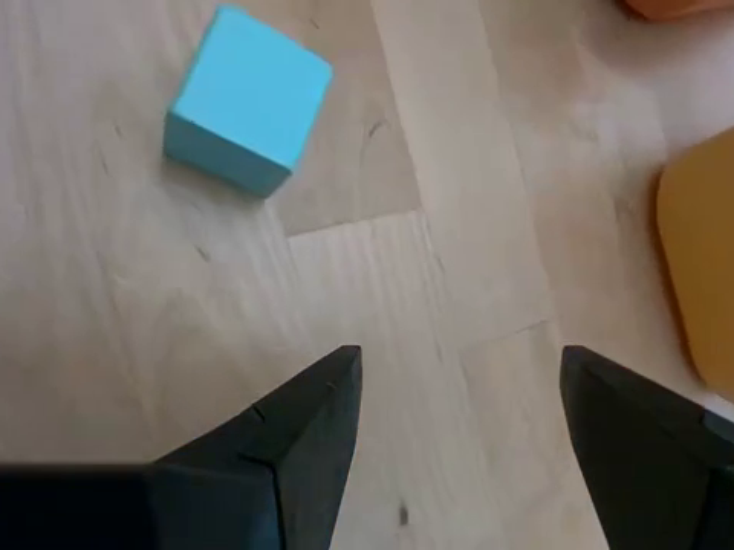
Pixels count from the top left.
the surface at (x=617, y=101) depth: 21 cm
the surface at (x=104, y=231) distance from viewpoint: 13 cm
depth of the surface at (x=71, y=219): 13 cm
the surface at (x=422, y=344) vs the blue cube at (x=246, y=101) farther: the surface at (x=422, y=344)
distance to the surface at (x=568, y=152) minus distance to the surface at (x=347, y=228): 4 cm
range to the surface at (x=363, y=136): 16 cm
